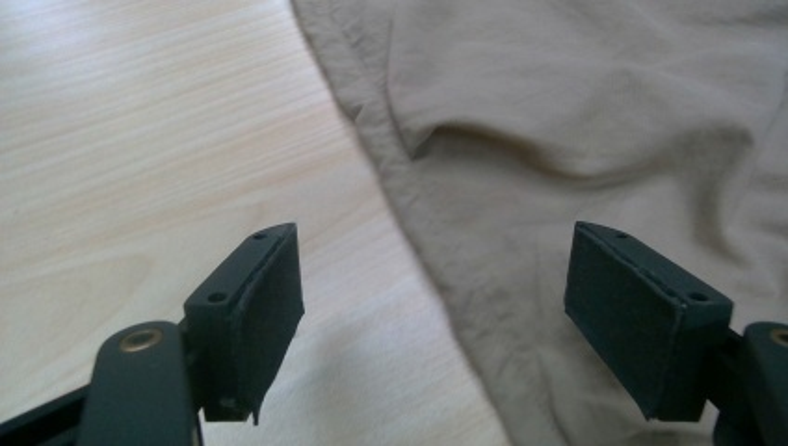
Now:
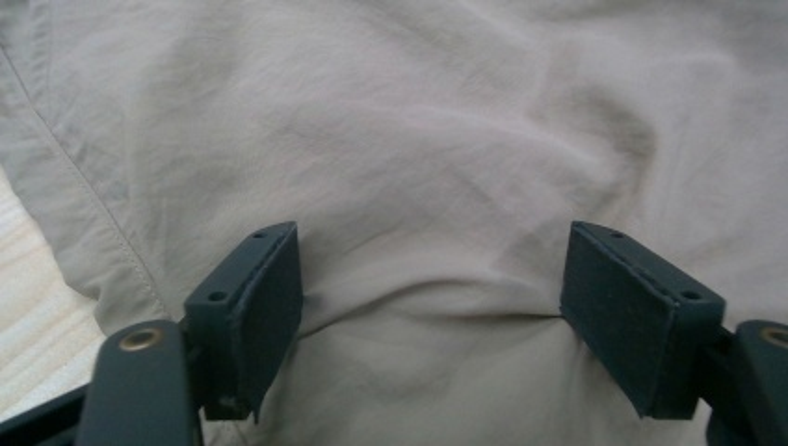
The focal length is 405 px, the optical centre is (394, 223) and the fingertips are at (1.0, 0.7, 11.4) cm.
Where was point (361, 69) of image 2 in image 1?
[658, 35]
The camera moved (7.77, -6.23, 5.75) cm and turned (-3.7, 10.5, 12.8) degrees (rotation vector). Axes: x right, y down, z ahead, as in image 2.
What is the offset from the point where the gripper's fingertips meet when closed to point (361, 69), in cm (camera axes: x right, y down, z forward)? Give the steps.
In image 1: (658, 35)
Lens distortion: small
Corrected for the turn = (658, 35) rotated by (3.7, -10.5, -12.8) degrees = (524, -24)
Disparity in x = 524 − 361 = 163 px
Pixels from centre = 524 − 394 = 130 px
Depth = (focal length × move right − pixels from centre × move ahead) ÷ disparity = (405 × 7.77 − 130 × 5.75) ÷ 163 = (3146.85 − 747.5) ÷ 163 = 2399.35 ÷ 163 = 14.7 cm
Right of the camera = (x − centre x) × depth ÷ focal length = (361 − 394) × 14.7 ÷ 405 = -1.2 cm
Down from the camera = (y − centre y) × depth ÷ focal length = (69 − 223) × 14.7 ÷ 405 = -5.6 cm
From the fingertips = (right, down, depth) − fingertips = (-1.2, -5.6, 14.7) − (1.0, 0.7, 11.4) = (-2.2, -6.3, 3.3) cm
If I closed now, would that point be between the fingertips? no
